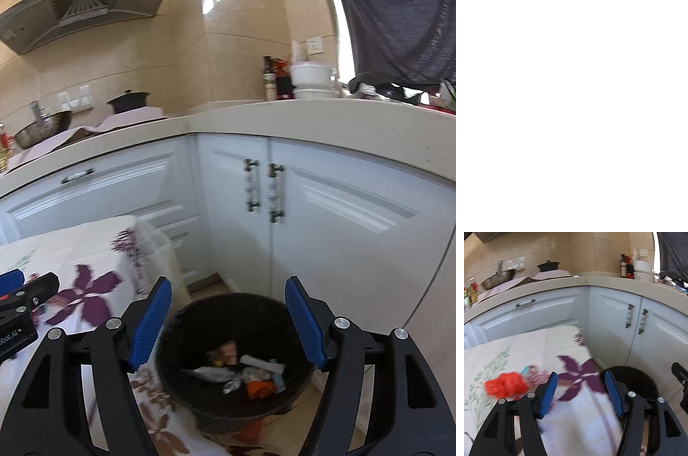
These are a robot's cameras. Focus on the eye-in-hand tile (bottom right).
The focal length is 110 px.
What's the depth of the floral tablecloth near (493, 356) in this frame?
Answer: about 271mm
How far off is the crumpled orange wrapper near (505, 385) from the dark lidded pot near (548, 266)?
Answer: about 868mm
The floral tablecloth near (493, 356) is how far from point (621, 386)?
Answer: about 369mm
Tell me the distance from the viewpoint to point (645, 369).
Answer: about 437mm
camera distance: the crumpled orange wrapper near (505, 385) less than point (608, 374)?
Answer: nope
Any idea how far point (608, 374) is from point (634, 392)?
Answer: about 37mm
